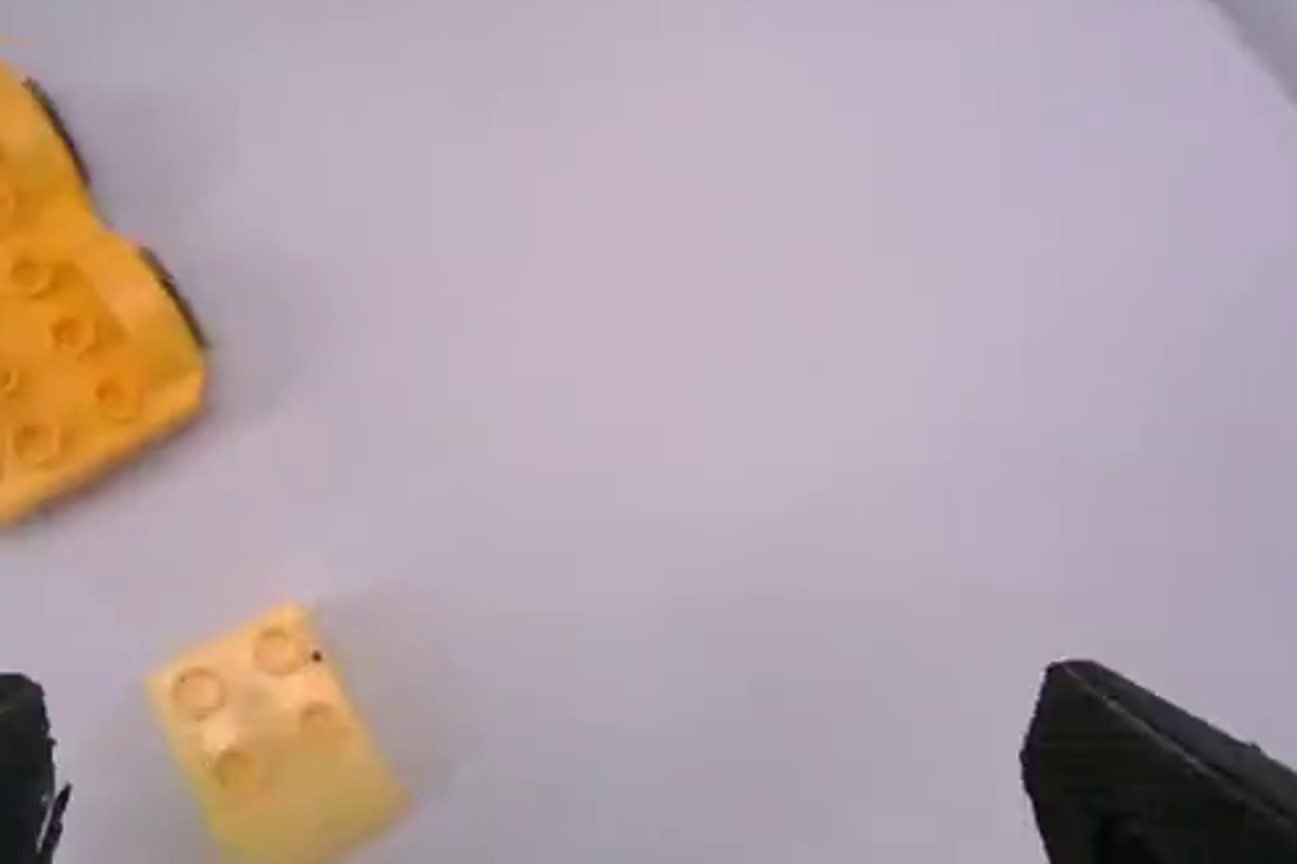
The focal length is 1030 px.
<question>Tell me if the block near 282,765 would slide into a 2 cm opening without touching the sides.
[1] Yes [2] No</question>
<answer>2</answer>
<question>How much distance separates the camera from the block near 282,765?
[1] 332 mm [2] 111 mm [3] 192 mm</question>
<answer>3</answer>
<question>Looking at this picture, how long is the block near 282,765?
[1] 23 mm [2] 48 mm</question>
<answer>2</answer>
